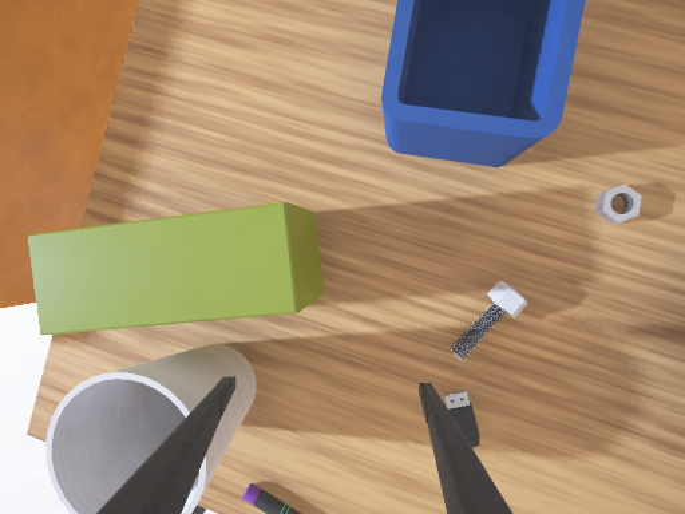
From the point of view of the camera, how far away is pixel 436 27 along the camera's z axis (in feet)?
0.845

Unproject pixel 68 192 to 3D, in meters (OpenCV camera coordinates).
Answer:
(-0.373, -0.089, 0.573)

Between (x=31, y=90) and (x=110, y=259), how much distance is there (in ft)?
1.306

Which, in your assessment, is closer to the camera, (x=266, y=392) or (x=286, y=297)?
(x=286, y=297)

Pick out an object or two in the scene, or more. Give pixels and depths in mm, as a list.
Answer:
- plug (463,415): 260 mm
- block (177,269): 210 mm
- cup (138,422): 248 mm
- bolt (499,304): 247 mm
- nut (628,198): 245 mm
- bin (478,76): 256 mm

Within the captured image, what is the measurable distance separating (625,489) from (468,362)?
0.120m

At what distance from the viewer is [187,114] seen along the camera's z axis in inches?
11.20

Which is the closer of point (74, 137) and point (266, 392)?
point (266, 392)

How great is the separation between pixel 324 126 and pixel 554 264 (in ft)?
0.551

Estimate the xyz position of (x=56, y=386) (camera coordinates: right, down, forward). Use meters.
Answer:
(-0.208, 0.094, 0.306)

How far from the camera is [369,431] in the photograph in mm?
277

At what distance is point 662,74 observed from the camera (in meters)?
0.245

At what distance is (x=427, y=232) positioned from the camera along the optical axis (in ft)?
0.875

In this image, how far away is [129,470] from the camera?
8.92 inches

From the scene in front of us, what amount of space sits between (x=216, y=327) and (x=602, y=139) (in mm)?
272

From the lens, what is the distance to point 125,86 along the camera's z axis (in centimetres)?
29.0

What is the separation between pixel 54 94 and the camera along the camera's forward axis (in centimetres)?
50.5
